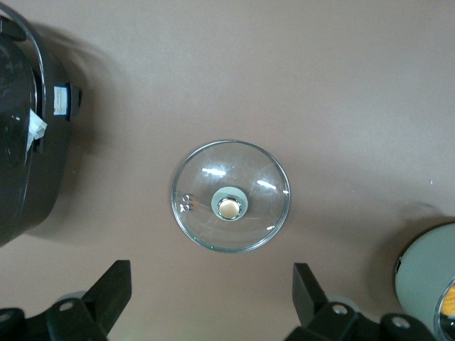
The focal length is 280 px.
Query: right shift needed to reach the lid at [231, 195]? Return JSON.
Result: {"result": true}
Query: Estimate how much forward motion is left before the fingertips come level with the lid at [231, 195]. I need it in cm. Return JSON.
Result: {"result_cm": 36.0}
